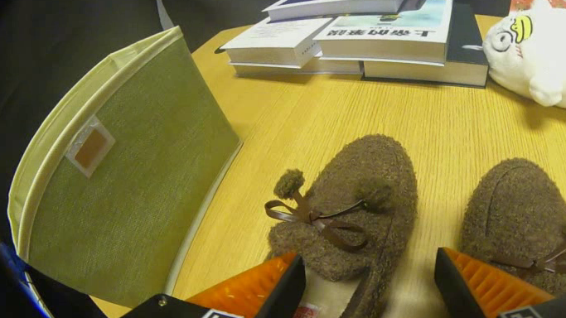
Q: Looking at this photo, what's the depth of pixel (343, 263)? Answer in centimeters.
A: 13.4 centimeters.
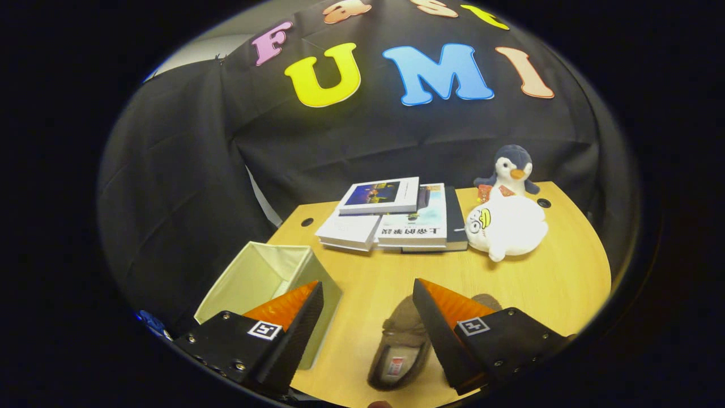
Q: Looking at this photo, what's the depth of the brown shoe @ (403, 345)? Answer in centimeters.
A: 19.9 centimeters.
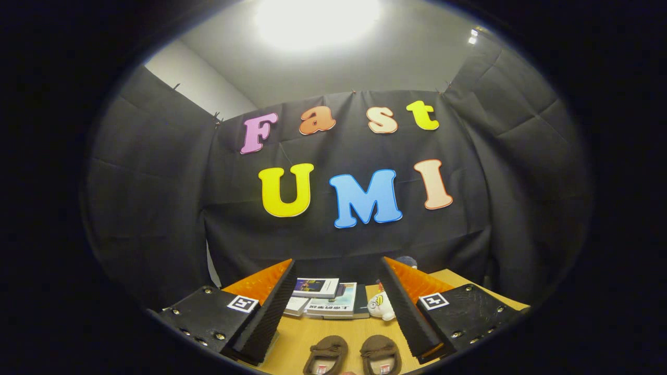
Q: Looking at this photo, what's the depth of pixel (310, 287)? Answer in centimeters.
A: 56.6 centimeters.
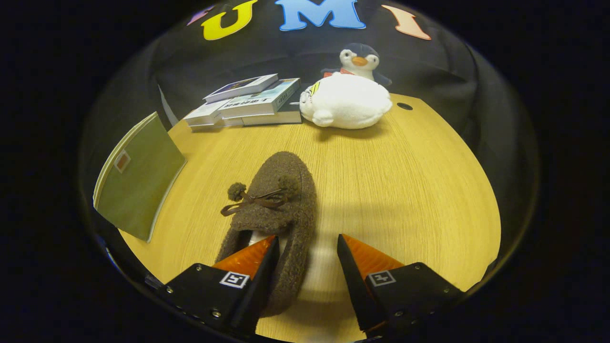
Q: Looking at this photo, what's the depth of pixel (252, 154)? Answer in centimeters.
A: 29.1 centimeters.
